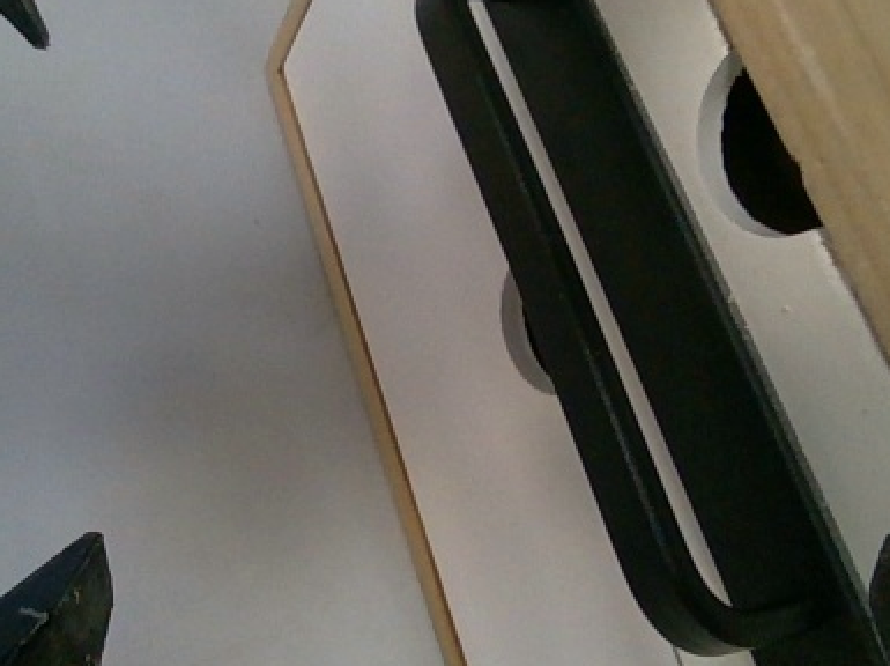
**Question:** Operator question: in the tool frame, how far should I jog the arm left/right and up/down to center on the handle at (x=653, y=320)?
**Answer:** 48 millimetres right, 25 millimetres down.

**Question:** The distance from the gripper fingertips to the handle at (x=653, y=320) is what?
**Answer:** Approx. 117 millimetres.

